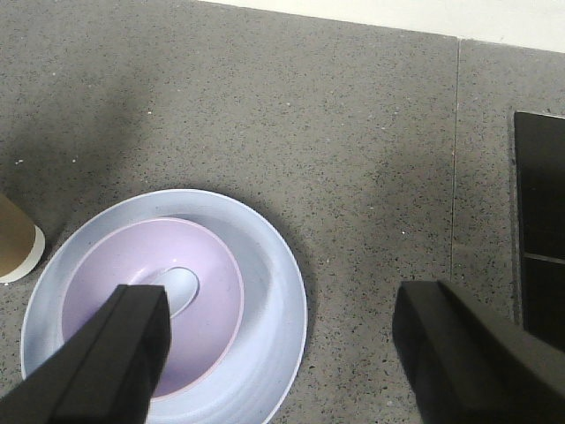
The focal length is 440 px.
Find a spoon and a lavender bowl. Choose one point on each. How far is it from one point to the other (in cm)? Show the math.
Spoon: at (179, 282), depth ≈ 37.9 cm
Lavender bowl: at (136, 252), depth ≈ 37.1 cm
Difference across the image ≈ 4.4 cm
Depth difference = 37.9 − 37.1 = 0.8 cm
Total distance = √(difference across the image² + depth difference²) = √(4.4² + 0.8²) = 4.5 cm
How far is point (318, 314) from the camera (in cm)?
38.0
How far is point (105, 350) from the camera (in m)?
0.085
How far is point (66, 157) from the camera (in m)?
0.454
